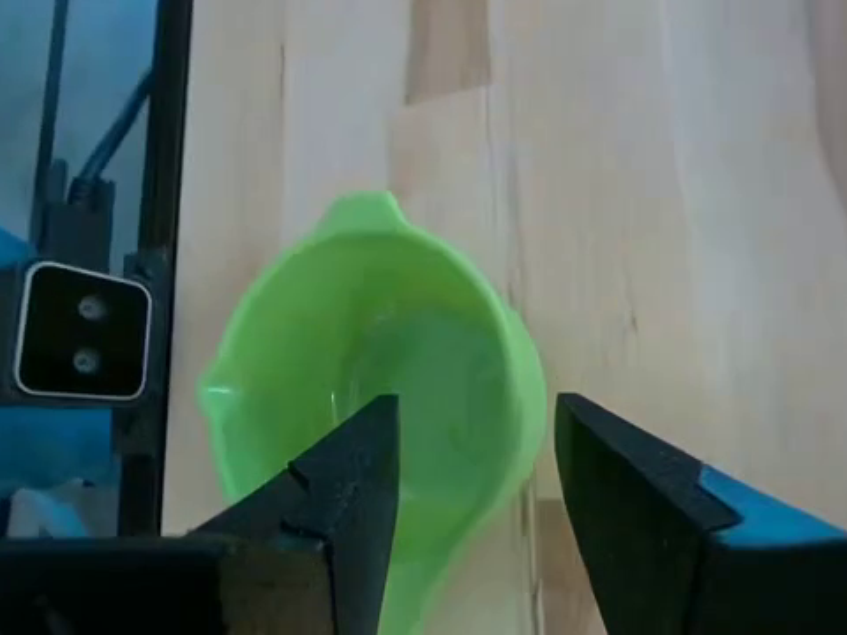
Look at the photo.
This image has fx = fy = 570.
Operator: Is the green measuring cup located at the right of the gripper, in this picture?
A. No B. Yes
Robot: A
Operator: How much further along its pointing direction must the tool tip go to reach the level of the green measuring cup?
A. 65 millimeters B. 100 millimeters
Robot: A
